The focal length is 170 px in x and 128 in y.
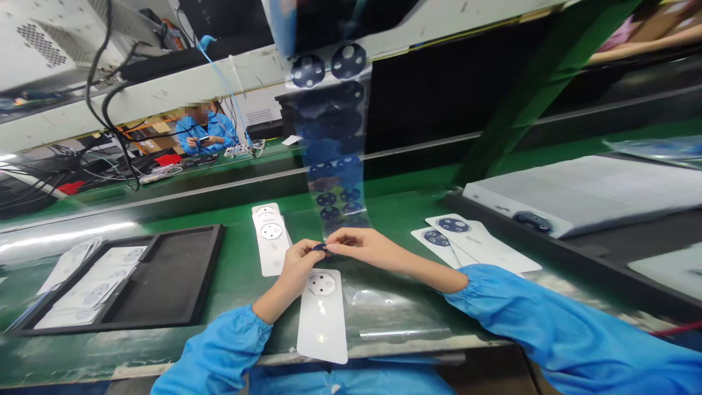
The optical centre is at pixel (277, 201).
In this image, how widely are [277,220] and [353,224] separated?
19.3 cm

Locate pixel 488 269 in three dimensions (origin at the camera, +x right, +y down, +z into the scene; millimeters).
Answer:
(314, 135, 259)

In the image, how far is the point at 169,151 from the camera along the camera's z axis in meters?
1.493

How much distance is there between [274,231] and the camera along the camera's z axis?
0.442 m

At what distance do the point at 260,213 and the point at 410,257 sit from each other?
341 mm

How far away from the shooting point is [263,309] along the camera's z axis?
271mm

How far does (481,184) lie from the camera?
38.5 cm

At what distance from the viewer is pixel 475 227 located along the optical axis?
377 mm

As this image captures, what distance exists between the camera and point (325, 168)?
14.85 inches

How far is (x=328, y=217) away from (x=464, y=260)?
269mm

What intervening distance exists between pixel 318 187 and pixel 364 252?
0.660 ft

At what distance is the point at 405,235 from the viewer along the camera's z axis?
0.404 m

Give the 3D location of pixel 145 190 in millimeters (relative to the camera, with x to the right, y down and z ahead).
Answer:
(-892, -93, 1169)

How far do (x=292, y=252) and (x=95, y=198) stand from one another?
1454 millimetres

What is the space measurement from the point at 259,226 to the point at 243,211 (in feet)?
0.589

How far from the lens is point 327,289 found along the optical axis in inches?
13.32

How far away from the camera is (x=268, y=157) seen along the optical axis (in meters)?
1.027

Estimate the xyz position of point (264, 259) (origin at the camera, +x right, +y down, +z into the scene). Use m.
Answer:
(-0.033, 0.183, 0.411)
